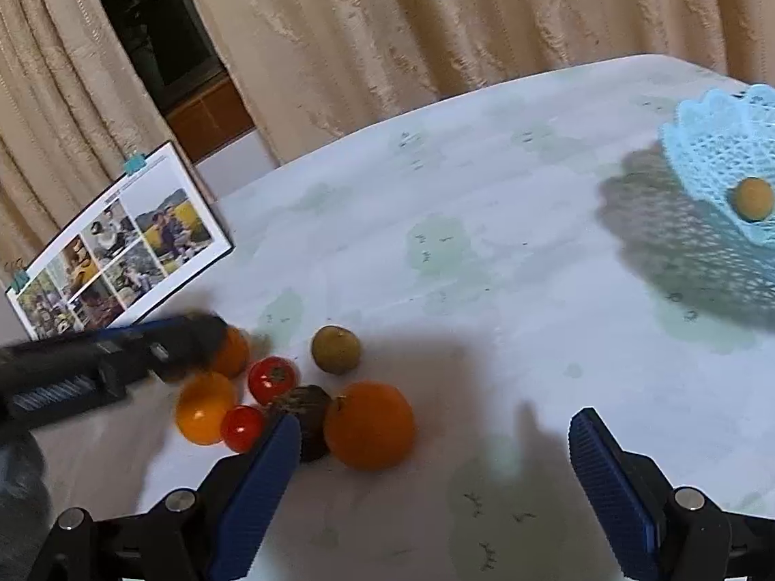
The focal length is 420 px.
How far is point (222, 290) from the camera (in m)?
0.355
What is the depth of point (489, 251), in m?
0.258
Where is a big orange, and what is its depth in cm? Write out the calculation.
Location: (368, 426)
Edges: (323, 425), (415, 425)
Apparent span = 415 - 323 = 92 px
Actual span ≈ 3.8 cm
Distance = focal length · actual span / apparent span = 420 · 3.8 / 92 = 17.3 cm
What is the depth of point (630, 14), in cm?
58.4
